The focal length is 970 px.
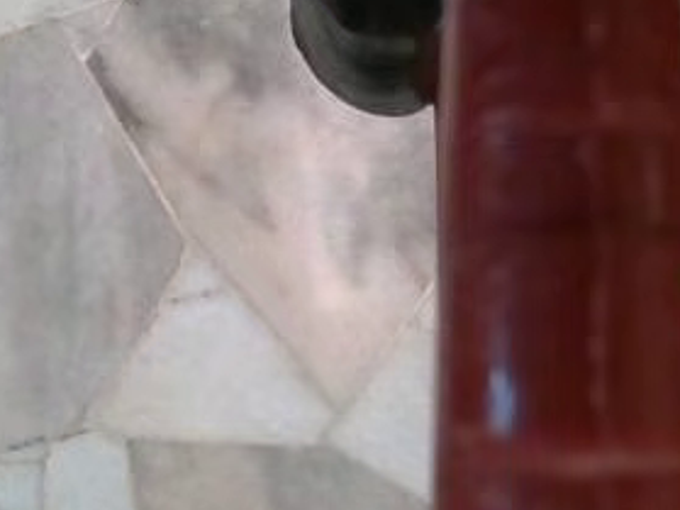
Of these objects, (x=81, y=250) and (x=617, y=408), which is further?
(x=81, y=250)

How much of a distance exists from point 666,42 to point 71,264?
0.764 meters

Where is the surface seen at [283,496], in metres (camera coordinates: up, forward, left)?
(-0.196, 0.826, 0.044)

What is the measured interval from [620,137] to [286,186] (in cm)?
70.0

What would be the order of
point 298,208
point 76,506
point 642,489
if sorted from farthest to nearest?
point 76,506 > point 298,208 > point 642,489

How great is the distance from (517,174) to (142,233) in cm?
73.4

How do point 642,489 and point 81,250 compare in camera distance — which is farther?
point 81,250

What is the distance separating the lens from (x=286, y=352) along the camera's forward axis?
786mm

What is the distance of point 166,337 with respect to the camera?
79.2cm

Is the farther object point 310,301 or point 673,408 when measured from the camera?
point 310,301

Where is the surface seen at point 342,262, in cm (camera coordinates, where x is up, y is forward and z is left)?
(-0.5, 75.9, -0.3)

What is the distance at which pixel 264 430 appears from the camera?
0.809 meters

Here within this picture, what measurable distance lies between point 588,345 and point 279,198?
0.704 metres

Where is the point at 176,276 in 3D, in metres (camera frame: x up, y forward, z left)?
(-0.015, 0.775, 0.125)

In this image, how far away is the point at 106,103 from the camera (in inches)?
29.04

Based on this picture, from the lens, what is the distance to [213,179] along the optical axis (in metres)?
0.748

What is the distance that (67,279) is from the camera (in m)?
0.785

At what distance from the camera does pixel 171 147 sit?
74.3 centimetres

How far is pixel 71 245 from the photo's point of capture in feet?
2.544

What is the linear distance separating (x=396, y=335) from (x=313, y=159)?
0.506ft

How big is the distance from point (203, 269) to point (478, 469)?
2.392ft

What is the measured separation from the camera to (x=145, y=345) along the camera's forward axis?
79.5cm

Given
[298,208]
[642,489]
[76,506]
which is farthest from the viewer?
[76,506]
